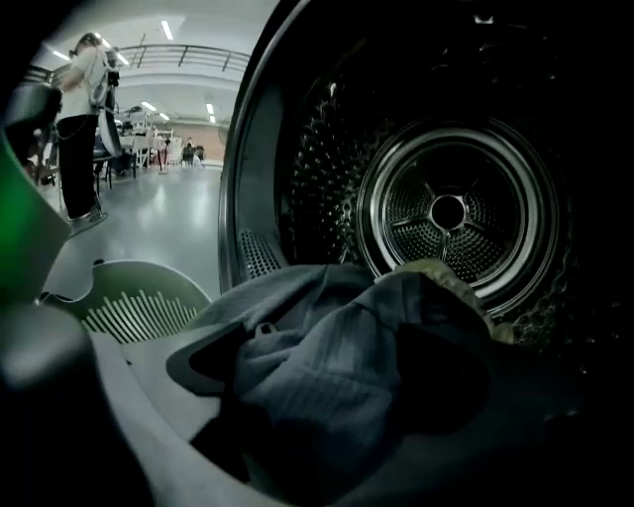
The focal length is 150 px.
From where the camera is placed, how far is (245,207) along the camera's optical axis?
21.7cm

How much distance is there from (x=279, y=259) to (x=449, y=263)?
0.44m

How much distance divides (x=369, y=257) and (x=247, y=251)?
43.0 cm

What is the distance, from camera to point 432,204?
0.36 meters

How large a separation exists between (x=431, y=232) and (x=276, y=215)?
16.50 inches

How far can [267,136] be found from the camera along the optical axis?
0.19m

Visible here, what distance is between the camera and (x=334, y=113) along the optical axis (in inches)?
11.22

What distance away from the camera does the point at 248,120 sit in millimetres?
161

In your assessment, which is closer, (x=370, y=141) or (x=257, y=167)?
(x=257, y=167)

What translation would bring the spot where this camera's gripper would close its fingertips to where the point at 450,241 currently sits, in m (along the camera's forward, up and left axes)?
(0.220, 0.081, -0.374)

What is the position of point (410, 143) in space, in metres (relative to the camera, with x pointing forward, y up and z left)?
(0.351, 0.331, -0.288)

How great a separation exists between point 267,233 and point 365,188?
406 millimetres

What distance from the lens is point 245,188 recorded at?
0.695 ft

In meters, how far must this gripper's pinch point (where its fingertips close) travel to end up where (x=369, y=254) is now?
0.46

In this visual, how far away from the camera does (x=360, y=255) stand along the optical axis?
1.740 feet

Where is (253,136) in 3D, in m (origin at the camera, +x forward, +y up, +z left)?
(0.181, 0.173, 0.094)

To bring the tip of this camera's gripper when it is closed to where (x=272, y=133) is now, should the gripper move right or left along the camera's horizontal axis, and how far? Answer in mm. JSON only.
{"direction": "left", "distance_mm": 61}

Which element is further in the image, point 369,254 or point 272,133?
point 369,254

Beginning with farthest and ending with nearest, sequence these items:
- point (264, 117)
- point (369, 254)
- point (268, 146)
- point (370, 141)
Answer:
point (369, 254) > point (370, 141) > point (268, 146) > point (264, 117)

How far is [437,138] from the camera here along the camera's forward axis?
0.962ft

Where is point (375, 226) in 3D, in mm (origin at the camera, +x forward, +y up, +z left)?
(501, 89, -211)

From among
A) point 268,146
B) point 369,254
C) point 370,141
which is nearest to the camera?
point 268,146

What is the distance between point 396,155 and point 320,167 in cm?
25.7

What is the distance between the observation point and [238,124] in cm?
16.4

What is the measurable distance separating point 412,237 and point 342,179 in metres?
0.29

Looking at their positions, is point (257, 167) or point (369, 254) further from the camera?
point (369, 254)
